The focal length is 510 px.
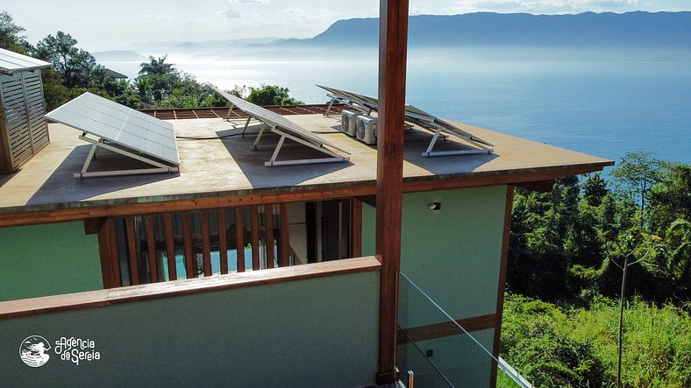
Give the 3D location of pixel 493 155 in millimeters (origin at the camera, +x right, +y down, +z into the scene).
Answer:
(1954, -510, 6688)

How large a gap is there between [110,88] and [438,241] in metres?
47.9

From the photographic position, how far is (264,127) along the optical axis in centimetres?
703

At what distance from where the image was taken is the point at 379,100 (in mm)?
3699

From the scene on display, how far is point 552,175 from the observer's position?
604 cm

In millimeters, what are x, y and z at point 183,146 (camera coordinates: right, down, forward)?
(-2295, -672, 7172)

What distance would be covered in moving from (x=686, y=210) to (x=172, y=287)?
131 feet

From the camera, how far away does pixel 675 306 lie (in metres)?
28.9

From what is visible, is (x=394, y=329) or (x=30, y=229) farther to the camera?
(x=30, y=229)

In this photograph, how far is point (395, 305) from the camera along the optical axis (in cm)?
396

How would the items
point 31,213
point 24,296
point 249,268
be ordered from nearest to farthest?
point 31,213, point 24,296, point 249,268

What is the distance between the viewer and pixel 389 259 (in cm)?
383

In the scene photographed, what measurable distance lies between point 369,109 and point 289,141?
2.40 m

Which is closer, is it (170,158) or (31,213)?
(31,213)

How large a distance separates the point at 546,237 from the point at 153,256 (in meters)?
33.0

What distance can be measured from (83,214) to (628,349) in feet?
66.7

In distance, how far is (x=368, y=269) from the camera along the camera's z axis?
380 cm

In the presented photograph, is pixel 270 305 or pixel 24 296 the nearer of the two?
pixel 270 305

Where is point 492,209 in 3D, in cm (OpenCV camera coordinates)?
(197, 21, 677)

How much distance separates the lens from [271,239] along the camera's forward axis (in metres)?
5.91

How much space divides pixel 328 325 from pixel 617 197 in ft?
154

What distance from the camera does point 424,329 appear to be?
398 cm

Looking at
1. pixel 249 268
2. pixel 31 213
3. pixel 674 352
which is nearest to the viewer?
pixel 31 213
